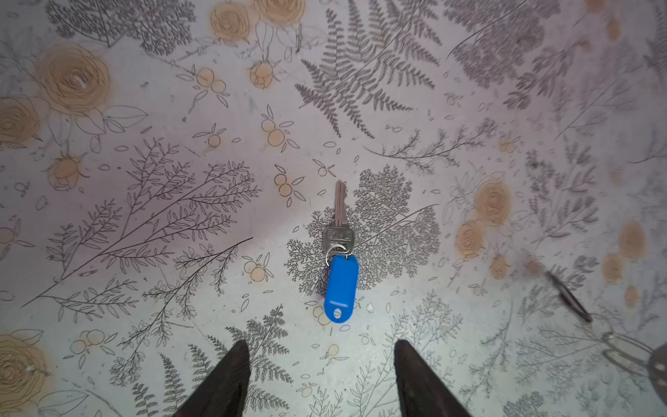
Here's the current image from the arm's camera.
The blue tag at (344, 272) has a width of 2 centimeters.
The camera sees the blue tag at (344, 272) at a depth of 17 centimeters.
